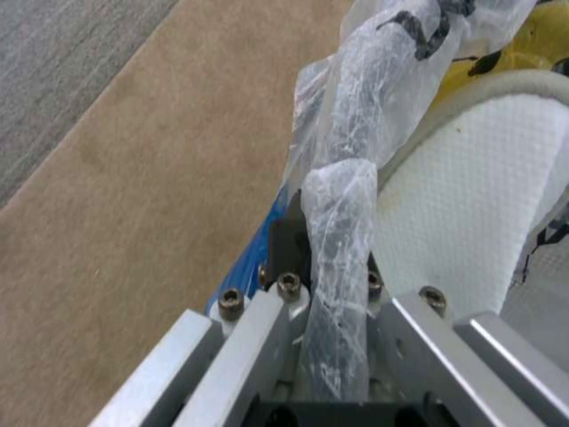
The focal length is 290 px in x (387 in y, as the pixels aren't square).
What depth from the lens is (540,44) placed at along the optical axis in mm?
127

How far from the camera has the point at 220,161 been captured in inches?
18.19

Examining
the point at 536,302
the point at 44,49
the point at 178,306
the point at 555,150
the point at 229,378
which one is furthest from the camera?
the point at 44,49

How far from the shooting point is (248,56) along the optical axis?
55.2 cm

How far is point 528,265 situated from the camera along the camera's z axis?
18.8 cm

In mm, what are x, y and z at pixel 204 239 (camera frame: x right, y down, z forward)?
(-116, 26, 412)

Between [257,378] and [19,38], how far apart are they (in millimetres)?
683

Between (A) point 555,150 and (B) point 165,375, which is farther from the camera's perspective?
(A) point 555,150

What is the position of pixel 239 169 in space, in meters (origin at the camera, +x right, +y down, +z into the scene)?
(-0.074, -0.054, 0.461)

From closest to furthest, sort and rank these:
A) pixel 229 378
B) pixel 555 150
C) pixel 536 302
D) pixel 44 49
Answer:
1. pixel 229 378
2. pixel 555 150
3. pixel 536 302
4. pixel 44 49

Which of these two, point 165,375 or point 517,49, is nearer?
point 165,375

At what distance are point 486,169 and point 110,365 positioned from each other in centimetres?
39.7

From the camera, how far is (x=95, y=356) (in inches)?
13.48

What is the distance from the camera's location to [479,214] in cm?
14.1

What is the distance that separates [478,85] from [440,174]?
0.03m

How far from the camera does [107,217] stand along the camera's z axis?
0.41 m

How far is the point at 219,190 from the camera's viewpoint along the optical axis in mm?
443

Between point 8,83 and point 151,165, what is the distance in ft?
0.89

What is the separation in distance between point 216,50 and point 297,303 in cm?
53.6

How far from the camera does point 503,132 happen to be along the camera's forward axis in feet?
0.44

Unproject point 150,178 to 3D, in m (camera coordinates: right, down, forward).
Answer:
(-0.205, -0.042, 0.435)

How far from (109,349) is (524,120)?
418 millimetres

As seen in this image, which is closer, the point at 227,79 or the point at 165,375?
the point at 165,375
